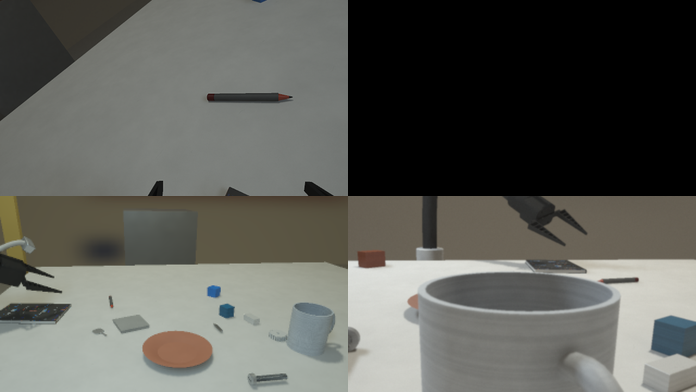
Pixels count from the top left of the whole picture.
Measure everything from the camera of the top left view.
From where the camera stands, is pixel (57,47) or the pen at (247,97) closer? It looks like the pen at (247,97) is nearer.
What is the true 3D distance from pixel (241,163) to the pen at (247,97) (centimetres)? It's about 9.2 cm.
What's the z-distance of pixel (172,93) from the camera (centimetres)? It's roughly 33.8 cm from the lens.
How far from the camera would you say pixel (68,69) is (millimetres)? Its depth is about 587 mm.
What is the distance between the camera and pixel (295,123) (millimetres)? Close to 223 mm.
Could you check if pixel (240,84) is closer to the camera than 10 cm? No
